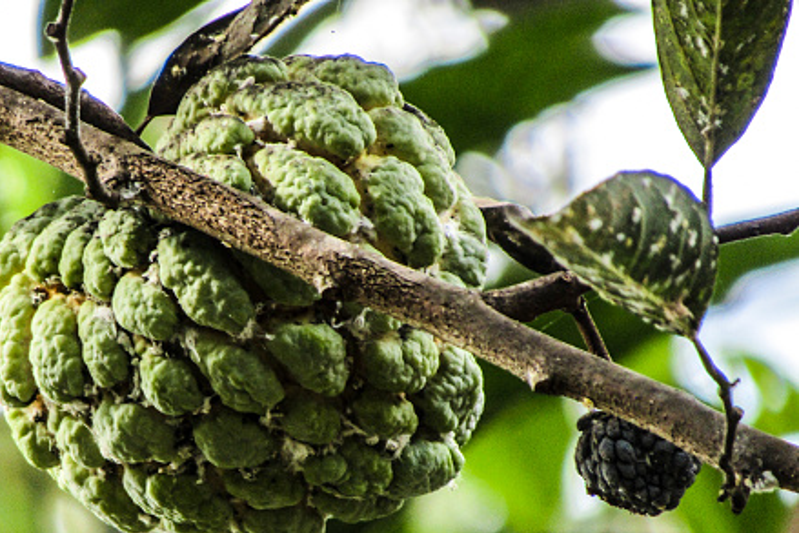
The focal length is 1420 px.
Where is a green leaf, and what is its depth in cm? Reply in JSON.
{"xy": [637, 248], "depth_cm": 20.6}
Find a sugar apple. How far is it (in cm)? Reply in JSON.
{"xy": [242, 333], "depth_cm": 24.9}
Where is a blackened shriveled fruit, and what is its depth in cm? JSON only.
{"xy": [632, 464], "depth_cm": 24.6}
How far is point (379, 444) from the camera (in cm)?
25.7
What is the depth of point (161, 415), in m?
0.26
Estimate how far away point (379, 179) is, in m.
0.25
